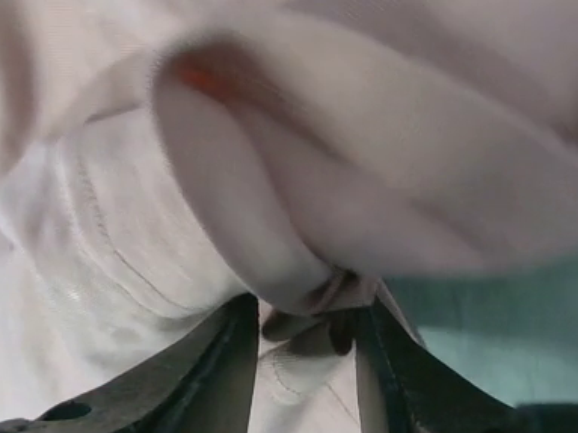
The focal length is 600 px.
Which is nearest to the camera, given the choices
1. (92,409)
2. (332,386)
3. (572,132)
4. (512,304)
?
(92,409)

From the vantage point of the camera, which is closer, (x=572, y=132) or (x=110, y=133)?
(x=572, y=132)

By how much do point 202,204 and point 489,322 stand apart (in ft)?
0.23

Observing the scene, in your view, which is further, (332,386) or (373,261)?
(332,386)

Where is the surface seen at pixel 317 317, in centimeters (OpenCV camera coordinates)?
(0.7, 2.5, 14.8)

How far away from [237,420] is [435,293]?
5.4 centimetres

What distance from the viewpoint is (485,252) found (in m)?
0.12

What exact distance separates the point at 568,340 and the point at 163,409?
0.301 ft

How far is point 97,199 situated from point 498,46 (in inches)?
4.01

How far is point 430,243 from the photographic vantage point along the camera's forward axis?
0.12 meters

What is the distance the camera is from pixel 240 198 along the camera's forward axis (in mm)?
133

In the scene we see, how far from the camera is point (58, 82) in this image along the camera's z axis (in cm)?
16.8

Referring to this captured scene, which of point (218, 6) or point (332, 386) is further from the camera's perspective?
point (332, 386)

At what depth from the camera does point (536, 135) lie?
10.8 cm

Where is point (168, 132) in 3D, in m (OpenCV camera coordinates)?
(-0.026, -0.018, 0.133)

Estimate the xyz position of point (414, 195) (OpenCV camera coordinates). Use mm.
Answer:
(26, -4, 124)

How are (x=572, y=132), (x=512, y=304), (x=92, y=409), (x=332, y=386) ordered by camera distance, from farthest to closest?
(x=332, y=386) → (x=512, y=304) → (x=572, y=132) → (x=92, y=409)

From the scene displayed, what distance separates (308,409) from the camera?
0.18m

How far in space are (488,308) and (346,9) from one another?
72 millimetres

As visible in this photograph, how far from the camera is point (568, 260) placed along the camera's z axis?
0.12 meters

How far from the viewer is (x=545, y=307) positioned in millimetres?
125

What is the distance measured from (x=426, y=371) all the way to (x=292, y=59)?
68 mm

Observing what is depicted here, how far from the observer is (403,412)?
0.247 feet
